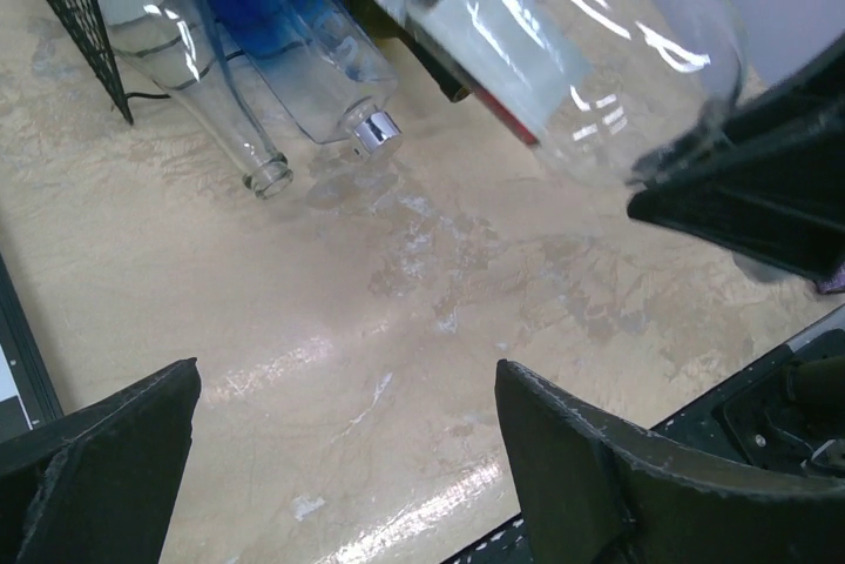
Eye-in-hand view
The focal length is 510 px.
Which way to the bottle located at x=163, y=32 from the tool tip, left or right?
left
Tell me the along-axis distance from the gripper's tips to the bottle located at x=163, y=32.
27.6 cm
